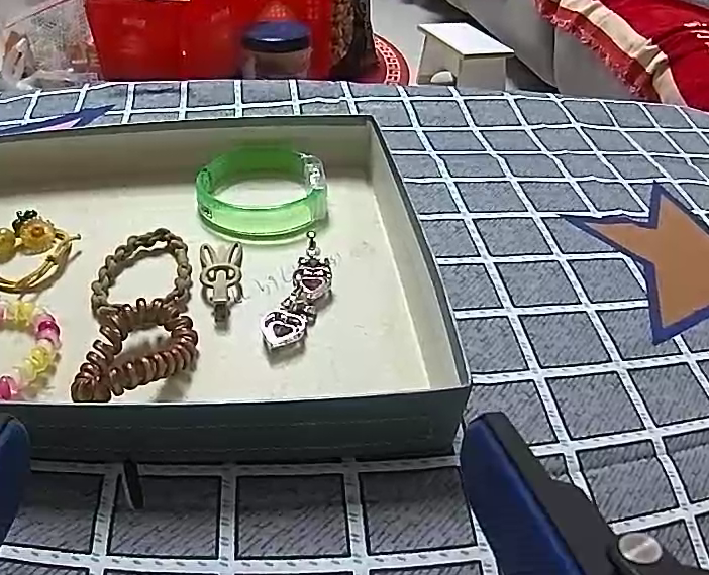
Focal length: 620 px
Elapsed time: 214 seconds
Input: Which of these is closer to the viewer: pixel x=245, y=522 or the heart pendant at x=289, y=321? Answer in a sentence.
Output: Depth-wise, of pixel x=245, y=522 and the heart pendant at x=289, y=321, the nearer is pixel x=245, y=522.
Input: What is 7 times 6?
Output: It is 42.
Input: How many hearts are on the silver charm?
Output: There are two hearts on it.
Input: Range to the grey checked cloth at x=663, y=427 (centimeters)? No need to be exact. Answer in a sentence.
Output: The camera sees the grey checked cloth at x=663, y=427 at a depth of 24 cm.
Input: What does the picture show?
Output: An open shallow box of bracelets, hair ties and small trinkets sits on a checked cloth, with blue-tipped gripper jaws in front.
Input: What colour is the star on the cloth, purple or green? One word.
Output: Orange.
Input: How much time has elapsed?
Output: 214 seconds
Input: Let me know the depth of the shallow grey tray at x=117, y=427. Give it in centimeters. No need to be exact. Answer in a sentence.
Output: Relative to the camera, the shallow grey tray at x=117, y=427 sits at a depth of 20 cm.
